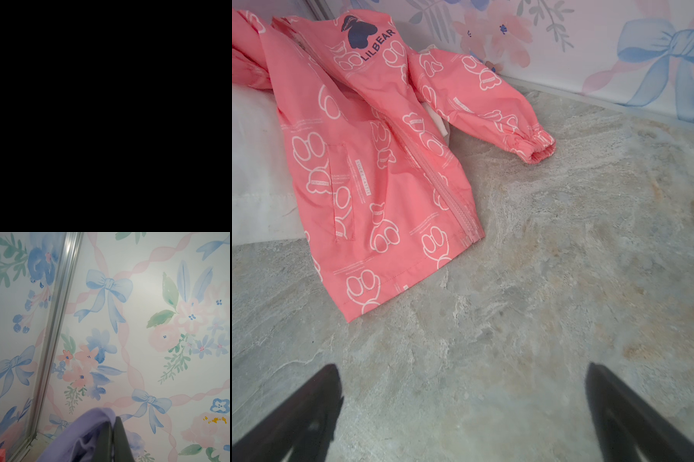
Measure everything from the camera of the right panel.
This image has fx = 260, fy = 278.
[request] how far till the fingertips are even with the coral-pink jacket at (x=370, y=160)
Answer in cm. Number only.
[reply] 27.5
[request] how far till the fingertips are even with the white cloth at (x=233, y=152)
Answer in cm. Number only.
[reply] 24.3
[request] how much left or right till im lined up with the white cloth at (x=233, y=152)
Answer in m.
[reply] 0.258 to the left
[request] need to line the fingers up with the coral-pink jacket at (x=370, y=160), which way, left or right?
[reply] left
